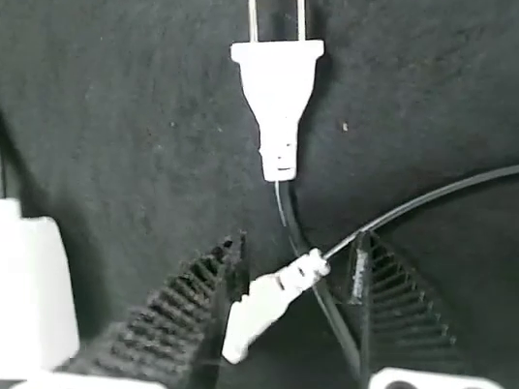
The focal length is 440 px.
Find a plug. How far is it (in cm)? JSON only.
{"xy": [277, 69], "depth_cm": 12.1}
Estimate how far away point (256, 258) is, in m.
0.144
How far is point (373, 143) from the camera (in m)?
0.128
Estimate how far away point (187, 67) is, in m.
0.137
